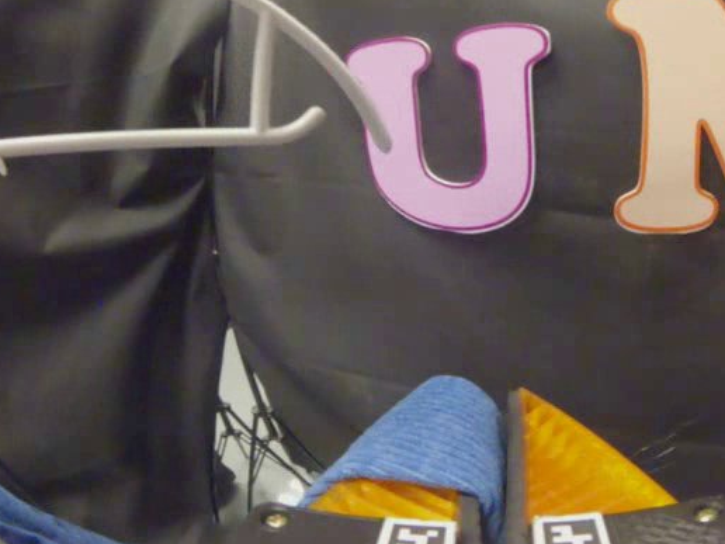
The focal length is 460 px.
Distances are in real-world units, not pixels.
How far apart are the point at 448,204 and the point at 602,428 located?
1.363 ft

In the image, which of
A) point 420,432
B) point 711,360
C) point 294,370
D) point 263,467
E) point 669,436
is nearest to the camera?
point 420,432

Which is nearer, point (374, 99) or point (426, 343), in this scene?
point (374, 99)

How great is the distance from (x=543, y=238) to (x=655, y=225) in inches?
5.40

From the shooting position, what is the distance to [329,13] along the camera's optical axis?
0.59 metres

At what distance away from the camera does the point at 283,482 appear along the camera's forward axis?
1158 mm

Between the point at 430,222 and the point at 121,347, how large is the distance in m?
0.59

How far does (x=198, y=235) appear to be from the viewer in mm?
827

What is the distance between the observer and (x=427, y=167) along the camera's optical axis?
565 millimetres

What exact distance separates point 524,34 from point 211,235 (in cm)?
68.7

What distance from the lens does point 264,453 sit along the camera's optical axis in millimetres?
1080

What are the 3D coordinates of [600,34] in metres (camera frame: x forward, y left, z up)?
(0.364, -0.242, 0.289)

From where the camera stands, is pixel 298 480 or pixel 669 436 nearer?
pixel 669 436

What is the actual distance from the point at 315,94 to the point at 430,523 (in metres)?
0.69

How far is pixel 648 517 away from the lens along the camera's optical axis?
0.193 ft

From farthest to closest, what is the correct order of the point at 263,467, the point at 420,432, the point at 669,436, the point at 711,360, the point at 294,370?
the point at 263,467
the point at 294,370
the point at 669,436
the point at 711,360
the point at 420,432

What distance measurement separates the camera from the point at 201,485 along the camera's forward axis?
2.994 ft

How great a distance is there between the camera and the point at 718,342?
0.41m

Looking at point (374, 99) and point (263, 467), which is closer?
point (374, 99)

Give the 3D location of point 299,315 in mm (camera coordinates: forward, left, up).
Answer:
(779, 112, -87)

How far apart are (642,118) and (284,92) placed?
0.56 metres

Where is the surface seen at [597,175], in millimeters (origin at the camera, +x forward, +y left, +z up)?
(429, -255, 118)

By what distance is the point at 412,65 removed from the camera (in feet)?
1.72
